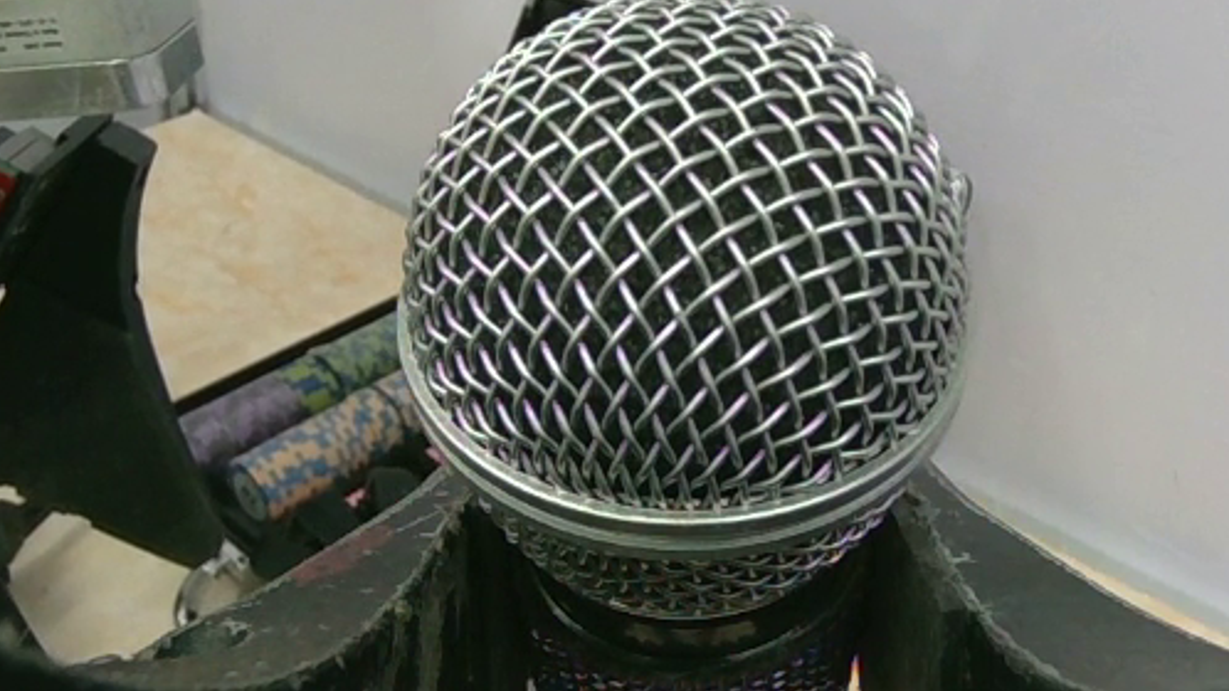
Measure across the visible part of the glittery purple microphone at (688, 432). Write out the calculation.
True size ≈ 4.5 cm
Edges: (425, 427), (938, 438)
Apparent size = √((938 - 425)² + (438 - 427)²) = 513 px
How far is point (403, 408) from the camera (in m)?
0.593
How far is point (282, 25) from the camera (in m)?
0.846
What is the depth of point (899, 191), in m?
0.091
